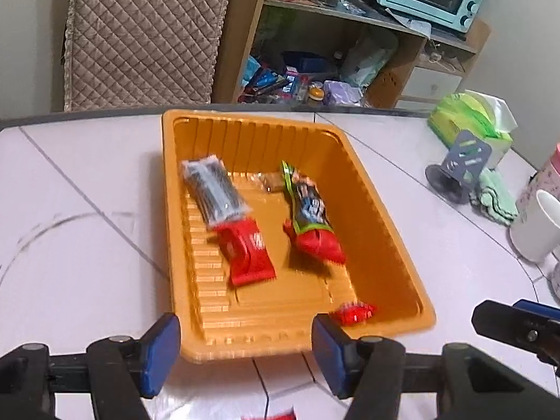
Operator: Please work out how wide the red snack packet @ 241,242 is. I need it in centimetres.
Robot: The red snack packet @ 241,242 is roughly 3.7 centimeters across.
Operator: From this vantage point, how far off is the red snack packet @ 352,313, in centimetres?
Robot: The estimated depth of the red snack packet @ 352,313 from the camera is 34.0 centimeters.
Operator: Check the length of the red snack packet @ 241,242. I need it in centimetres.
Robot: In real life, the red snack packet @ 241,242 is about 5.9 centimeters long.
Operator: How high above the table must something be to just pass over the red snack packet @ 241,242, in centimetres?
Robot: The top of the red snack packet @ 241,242 is 3.3 centimeters above the table.
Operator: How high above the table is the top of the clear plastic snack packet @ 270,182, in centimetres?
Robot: Measured up from the table, the highest point of the clear plastic snack packet @ 270,182 is at 1.6 centimeters.
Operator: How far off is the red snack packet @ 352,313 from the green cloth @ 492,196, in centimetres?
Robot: The actual distance between the green cloth @ 492,196 and the red snack packet @ 352,313 is close to 35.9 centimeters.
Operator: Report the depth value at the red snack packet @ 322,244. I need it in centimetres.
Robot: The camera is separated from the red snack packet @ 322,244 by 36.8 centimeters.
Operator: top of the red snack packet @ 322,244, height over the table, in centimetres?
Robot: Measured up from the table, the highest point of the red snack packet @ 322,244 is at 4.1 centimeters.
